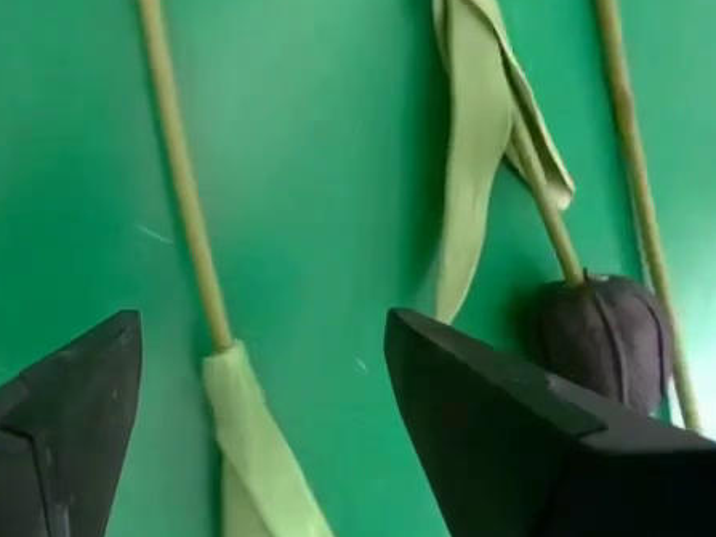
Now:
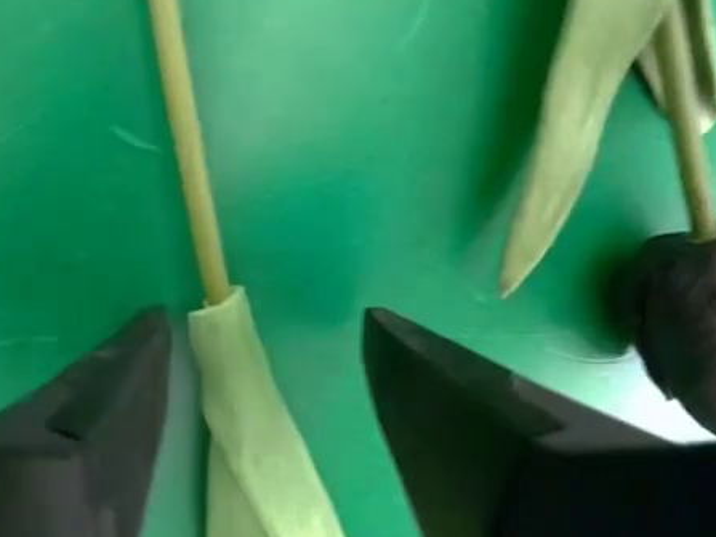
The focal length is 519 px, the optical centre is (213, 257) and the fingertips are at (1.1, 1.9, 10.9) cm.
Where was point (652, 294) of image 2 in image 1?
[546, 326]
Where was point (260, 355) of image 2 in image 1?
[259, 394]
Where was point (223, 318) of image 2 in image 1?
[229, 363]
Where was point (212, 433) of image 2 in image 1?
[224, 456]
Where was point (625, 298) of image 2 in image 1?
[530, 330]
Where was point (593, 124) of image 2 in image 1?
[481, 201]
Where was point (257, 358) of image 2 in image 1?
[257, 396]
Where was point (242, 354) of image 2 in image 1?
[246, 393]
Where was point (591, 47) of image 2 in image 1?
[470, 153]
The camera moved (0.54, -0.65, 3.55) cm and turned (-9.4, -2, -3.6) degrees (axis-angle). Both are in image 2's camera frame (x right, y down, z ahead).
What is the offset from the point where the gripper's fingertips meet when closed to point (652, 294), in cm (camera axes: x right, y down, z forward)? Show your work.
Same point in image 1: (546, 326)
Lens distortion: small
Without the rotation = (546, 326) rotated by (9.4, 2, 3.6) degrees = (566, 263)
Parallax in x = 566 - 652 = -86 px
Pixels from centre = 566 - 213 = 353 px
Depth = (focal length * move right - pixels from centre * move ahead) / parallax = (519 * 0.54 - 353 * 3.55) / (-86) = (280.26 - 1253.15) / (-86) = -972.89 / (-86) = 11.3 cm
Right of the camera = (x - centre x) * depth / focal length = (652 - 213) * 11.3 / 519 = 9.6 cm
Down from the camera = (y - centre y) * depth / focal length = (294 - 257) * 11.3 / 519 = 0.8 cm
From the fingertips = (right, down, depth) - fingertips = (9.6, 0.8, 11.3) - (1.1, 1.9, 10.9) = (8.5, -1.1, 0.4) cm
Between the fingers? no
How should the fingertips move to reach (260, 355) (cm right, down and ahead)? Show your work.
Same point in image 1: (259, 394)
Lens distortion: small
Without the rotation = (259, 394) rotated by (9.4, 2, 3.6) degrees = (270, 309)
Parallax in y = 309 - 355 = -46 px
Pixels from centre = 309 - 257 = 52 px
Depth = (focal length * move down - pixels from centre * move ahead) / parallax = (519 * (-0.65) - 52 * 3.55) / (-46) = (-337.35 - 184.6) / (-46) = -521.95 / (-46) = 11.3 cm
Right of the camera = (x - centre x) * depth / focal length = (260 - 213) * 11.3 / 519 = 1.0 cm
Down from the camera = (y - centre y) * depth / focal length = (355 - 257) * 11.3 / 519 = 2.1 cm
From the fingertips = (right, down, depth) - fingertips = (1.0, 2.1, 11.3) - (1.1, 1.9, 10.9) = (-0.1, 0.2, 0.4) cm
Between the fingers? yes
